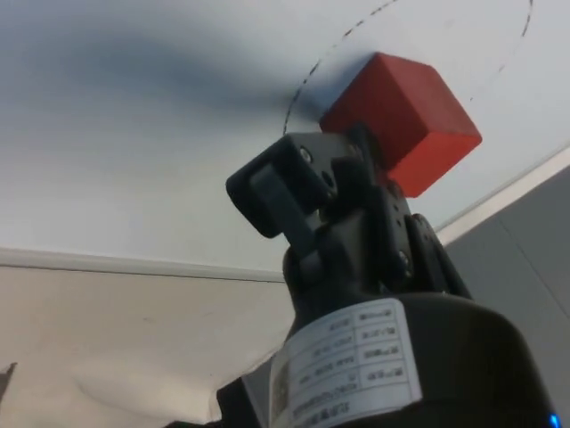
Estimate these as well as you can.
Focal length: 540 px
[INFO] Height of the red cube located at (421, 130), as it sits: 0.051 m
